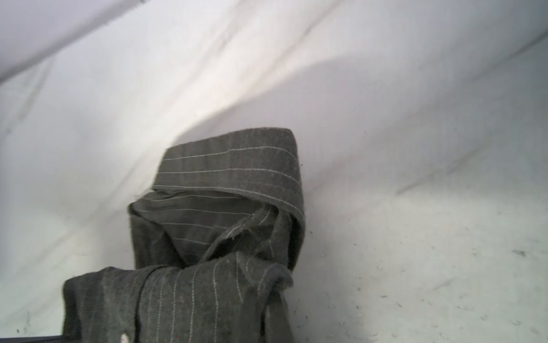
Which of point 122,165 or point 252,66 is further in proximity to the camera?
point 122,165

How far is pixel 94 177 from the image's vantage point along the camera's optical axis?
0.260m

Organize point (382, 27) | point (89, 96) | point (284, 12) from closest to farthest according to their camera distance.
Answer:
1. point (382, 27)
2. point (284, 12)
3. point (89, 96)

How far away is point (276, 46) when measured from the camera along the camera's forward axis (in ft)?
0.542

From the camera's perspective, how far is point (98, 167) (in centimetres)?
25.7

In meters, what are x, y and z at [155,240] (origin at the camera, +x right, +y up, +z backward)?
(-0.106, -0.057, -0.187)

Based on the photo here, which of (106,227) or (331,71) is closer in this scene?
(331,71)

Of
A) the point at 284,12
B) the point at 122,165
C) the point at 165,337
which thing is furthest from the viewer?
the point at 122,165

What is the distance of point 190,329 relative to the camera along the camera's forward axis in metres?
0.112

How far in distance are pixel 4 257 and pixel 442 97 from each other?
691mm

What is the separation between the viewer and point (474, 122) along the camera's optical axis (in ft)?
0.402

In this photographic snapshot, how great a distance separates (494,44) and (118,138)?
12.47 inches

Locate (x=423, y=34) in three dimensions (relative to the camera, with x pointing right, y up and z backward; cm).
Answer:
(8.5, 7.3, -13.1)

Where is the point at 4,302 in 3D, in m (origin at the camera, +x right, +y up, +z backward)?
(-0.517, -0.234, -0.383)

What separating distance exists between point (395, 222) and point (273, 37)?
0.147 metres

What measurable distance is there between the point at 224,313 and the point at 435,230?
123mm

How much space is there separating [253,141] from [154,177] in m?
0.139

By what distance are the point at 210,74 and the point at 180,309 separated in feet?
0.547

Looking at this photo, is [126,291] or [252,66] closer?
[126,291]

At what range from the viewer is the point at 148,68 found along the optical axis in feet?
0.722

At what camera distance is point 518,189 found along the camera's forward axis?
4.57 inches

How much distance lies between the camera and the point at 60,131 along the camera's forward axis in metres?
0.295

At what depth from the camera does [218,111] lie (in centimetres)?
18.5
